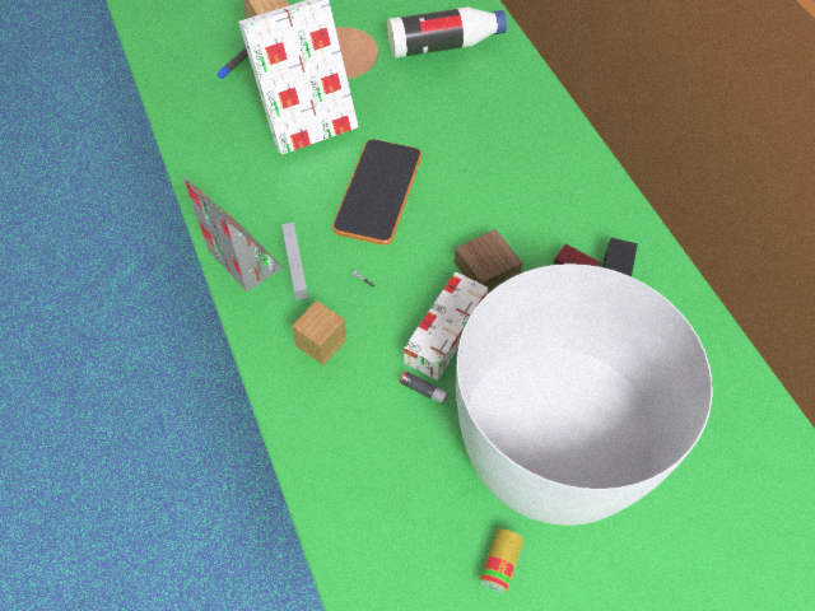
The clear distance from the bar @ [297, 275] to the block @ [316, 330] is 34 mm.
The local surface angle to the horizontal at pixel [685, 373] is 86°.
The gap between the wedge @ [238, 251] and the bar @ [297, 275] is 7 mm.
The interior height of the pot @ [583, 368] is 134 mm.
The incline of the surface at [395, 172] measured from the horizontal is 0°.
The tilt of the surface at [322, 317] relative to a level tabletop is 0°.
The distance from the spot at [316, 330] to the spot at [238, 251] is 117 mm.
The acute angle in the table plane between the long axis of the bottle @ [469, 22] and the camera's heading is 77°.
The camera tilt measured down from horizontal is 58°.
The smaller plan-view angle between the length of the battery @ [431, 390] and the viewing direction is 60°.
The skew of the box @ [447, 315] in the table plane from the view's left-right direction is 60°.
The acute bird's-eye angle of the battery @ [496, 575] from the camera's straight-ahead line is 21°.
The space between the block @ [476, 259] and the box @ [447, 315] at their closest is 5 mm.
